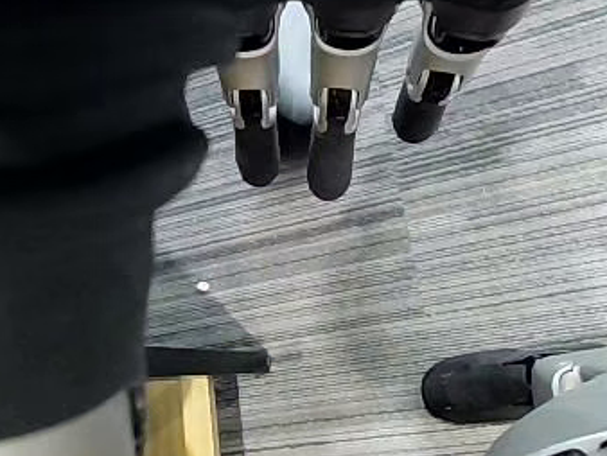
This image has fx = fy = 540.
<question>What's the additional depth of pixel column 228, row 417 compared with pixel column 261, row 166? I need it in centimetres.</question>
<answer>42.8</answer>
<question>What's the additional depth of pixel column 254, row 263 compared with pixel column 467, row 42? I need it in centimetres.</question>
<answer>49.4</answer>
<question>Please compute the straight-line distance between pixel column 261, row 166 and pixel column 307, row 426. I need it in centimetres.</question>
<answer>45.9</answer>
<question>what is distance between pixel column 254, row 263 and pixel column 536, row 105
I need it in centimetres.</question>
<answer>34.4</answer>
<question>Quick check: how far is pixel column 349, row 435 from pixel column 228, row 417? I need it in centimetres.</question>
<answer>13.4</answer>
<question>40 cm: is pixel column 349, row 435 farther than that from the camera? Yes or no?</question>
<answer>Yes.</answer>
